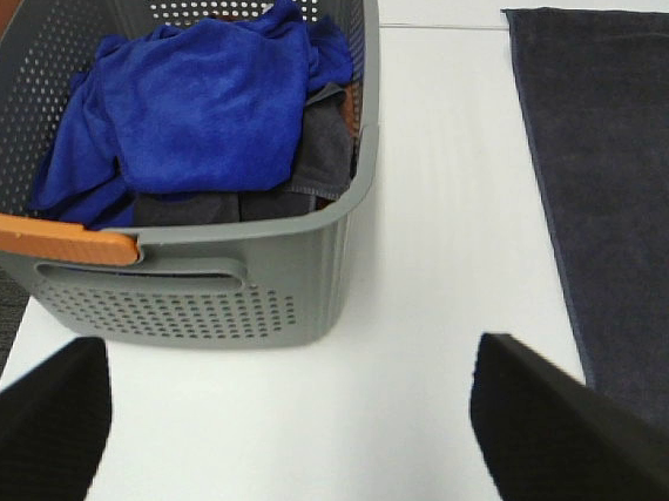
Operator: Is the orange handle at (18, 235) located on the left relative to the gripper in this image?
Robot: yes
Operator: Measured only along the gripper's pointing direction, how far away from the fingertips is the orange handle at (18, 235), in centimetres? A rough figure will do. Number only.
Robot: 18
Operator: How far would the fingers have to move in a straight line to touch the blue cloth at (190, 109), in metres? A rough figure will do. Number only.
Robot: 0.37
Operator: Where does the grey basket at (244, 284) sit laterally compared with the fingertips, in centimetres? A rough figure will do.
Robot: 2 left
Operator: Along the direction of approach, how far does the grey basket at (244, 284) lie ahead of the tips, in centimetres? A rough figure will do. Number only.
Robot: 19
